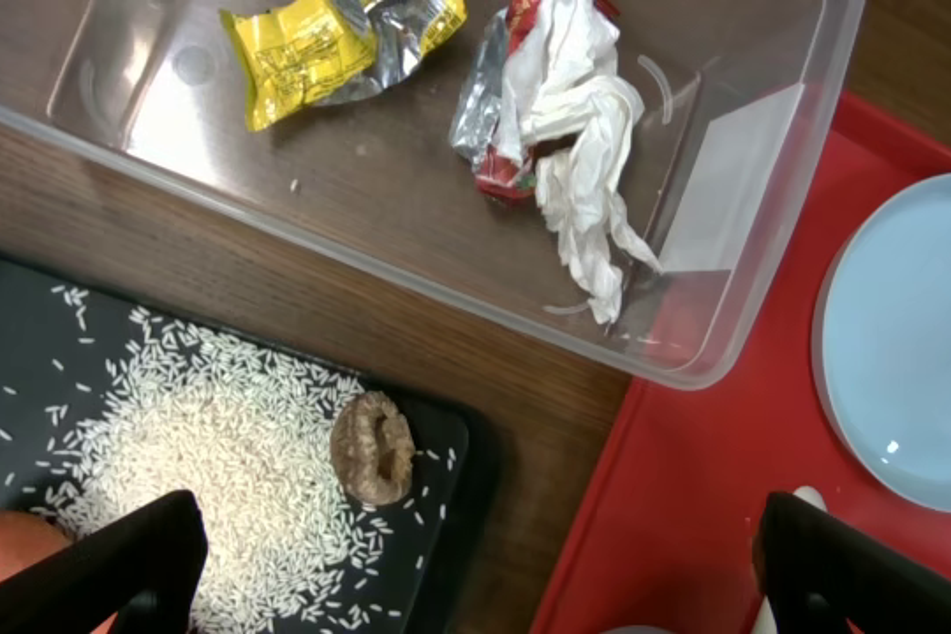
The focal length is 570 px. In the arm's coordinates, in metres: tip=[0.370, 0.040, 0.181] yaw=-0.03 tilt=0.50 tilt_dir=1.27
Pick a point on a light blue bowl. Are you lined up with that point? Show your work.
Light blue bowl: pixel (932, 310)
Going straight down, the gripper lands at: (427, 395)
Error right in the image: about 0.289 m
Error up in the image: about 0.046 m
Image right, in the arm's axes = (cos(yaw), sin(yaw)) = (cos(-0.03), sin(-0.03)) = (1.000, -0.030)
Image up, in the arm's axes = (-sin(yaw), cos(yaw)) = (0.030, 1.000)
Move = error right * image right + error up * image up = 0.289 * (1.000, -0.030) + 0.046 * (0.030, 1.000) = (0.290, 0.037) m
Target = tip + move = (0.370, 0.040) + (0.290, 0.037) = (0.660, 0.077) m
Distance to move = sqrt(0.290^2 + 0.037^2) = 0.292 m
Lined up (within 0.02 m)? 0.292 >= 0.02, so no
